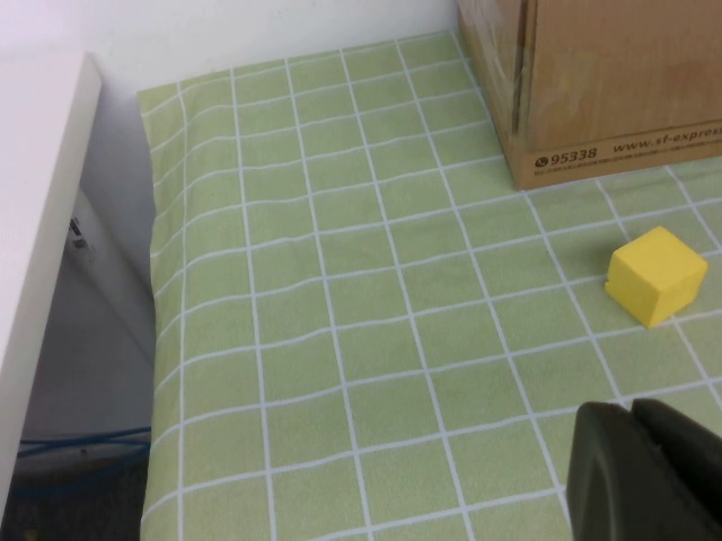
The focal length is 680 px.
the yellow cube @ 654,274 / the spot at pixel 396,441 distance:
0.168 m.
the yellow cube @ 654,274 depth:
0.376 m.
farther one between the spot at pixel 396,441 and the spot at pixel 636,444:
The spot at pixel 396,441.
